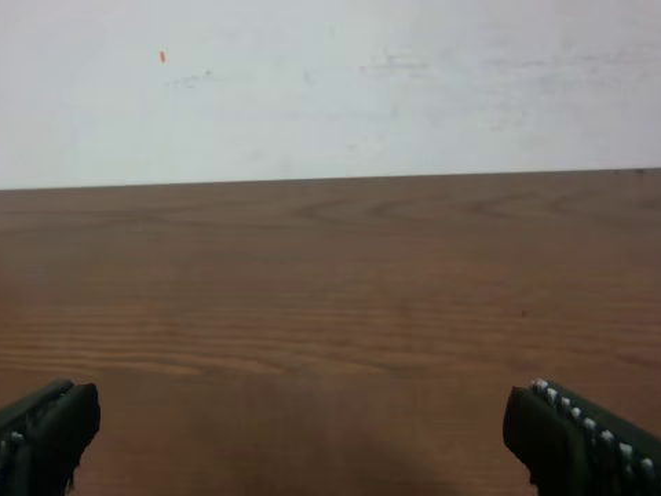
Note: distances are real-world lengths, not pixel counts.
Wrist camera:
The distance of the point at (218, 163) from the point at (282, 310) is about 30.2 cm.
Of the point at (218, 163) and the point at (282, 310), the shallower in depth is the point at (282, 310).
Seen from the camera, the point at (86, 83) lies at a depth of 54.3 cm.
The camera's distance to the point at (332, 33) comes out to 52.3 cm.
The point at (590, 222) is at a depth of 49.2 cm.
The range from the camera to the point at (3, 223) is 52.2 cm.
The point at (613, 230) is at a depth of 47.7 cm.
